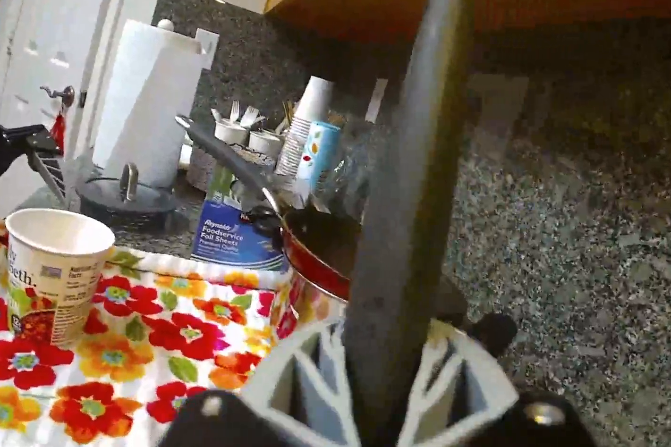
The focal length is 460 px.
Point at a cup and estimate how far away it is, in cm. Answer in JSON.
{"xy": [58, 251], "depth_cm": 32.7}
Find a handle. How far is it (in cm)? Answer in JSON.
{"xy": [201, 134], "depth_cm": 52.5}
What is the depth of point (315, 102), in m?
1.12
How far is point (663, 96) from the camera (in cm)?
43.8
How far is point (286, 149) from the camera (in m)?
1.12
